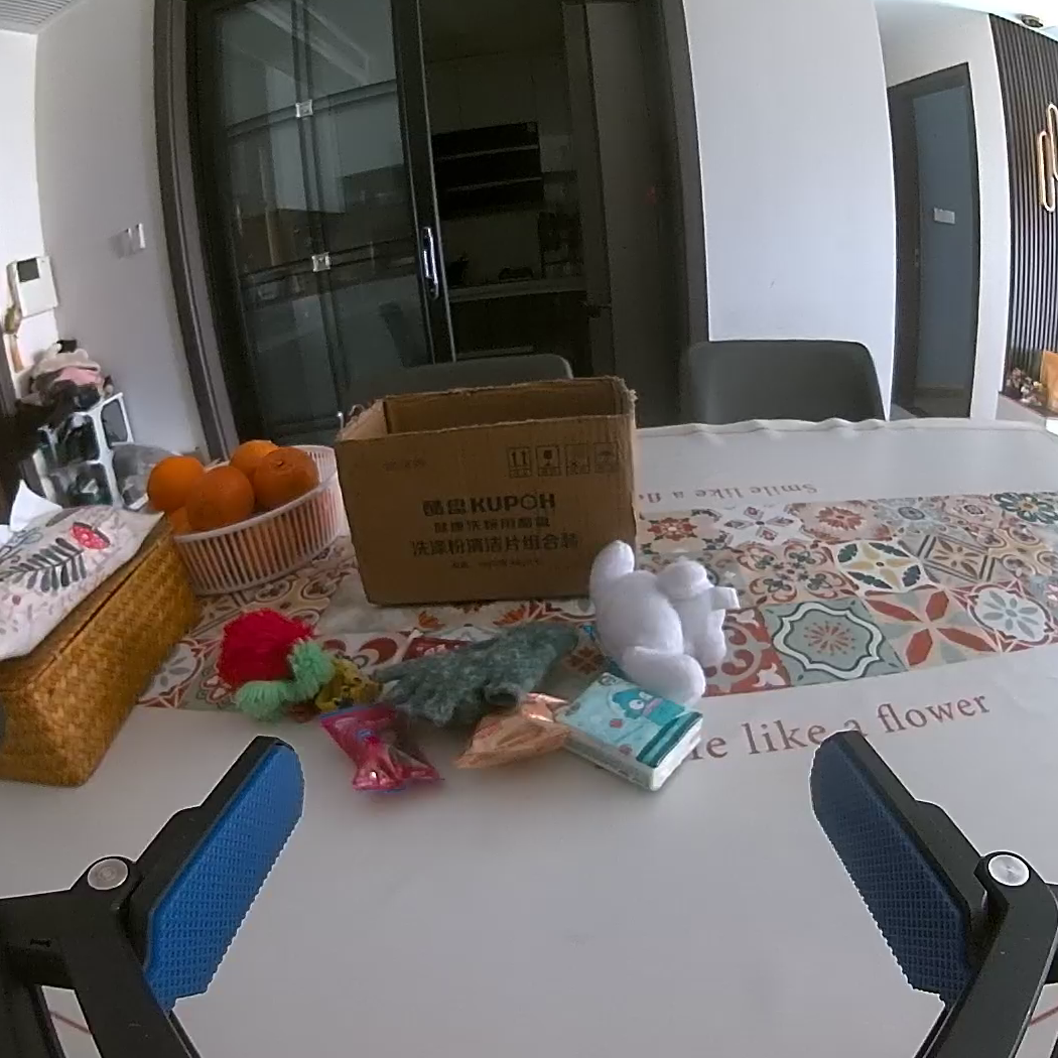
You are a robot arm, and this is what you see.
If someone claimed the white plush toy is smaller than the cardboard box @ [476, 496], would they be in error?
No
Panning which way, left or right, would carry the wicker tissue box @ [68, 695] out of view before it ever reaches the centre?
Right
